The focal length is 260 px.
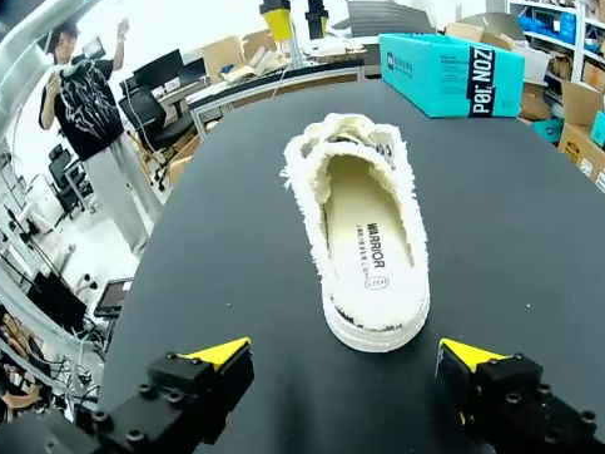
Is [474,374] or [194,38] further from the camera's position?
[194,38]

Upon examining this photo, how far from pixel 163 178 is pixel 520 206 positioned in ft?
8.752

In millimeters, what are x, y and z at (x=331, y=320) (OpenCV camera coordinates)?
(19, 65, 175)

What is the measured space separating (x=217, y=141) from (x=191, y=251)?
335 mm

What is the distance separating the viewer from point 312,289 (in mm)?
215

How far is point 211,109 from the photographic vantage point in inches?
51.06

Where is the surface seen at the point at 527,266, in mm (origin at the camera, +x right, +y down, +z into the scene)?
(200, 33, 170)

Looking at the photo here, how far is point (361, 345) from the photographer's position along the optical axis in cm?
16.1

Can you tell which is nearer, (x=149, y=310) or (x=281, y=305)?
(x=281, y=305)

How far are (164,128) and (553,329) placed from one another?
2.853 metres

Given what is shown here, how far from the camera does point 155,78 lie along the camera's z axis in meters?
2.306

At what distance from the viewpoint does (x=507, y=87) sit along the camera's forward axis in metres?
0.341

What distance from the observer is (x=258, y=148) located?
448 mm

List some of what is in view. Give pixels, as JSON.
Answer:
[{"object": "cream insole", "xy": [368, 237]}]

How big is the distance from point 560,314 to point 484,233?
111 mm

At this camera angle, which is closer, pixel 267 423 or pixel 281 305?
pixel 267 423

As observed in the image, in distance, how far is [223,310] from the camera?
221 mm

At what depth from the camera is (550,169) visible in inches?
10.06
